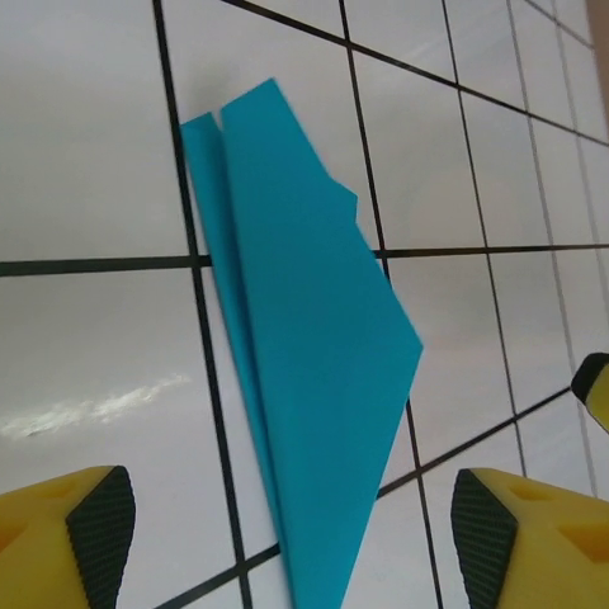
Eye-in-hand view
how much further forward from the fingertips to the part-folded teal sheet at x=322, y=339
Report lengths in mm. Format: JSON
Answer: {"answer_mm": 80}
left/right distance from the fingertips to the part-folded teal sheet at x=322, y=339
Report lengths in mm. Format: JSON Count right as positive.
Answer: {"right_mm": 11}
